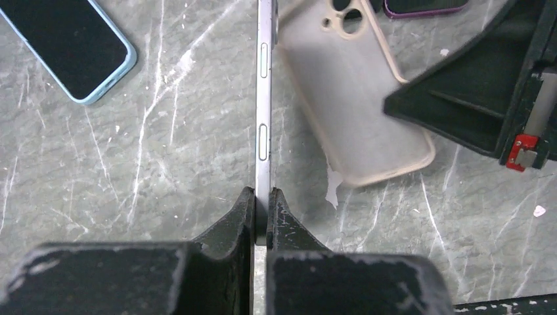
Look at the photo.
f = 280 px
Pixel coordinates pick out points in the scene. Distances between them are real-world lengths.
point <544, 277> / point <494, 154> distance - 17.7 centimetres
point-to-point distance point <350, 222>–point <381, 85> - 12.2 centimetres
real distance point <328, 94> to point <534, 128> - 14.6 centimetres
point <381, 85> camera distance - 23.5 centimetres
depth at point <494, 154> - 15.4 centimetres
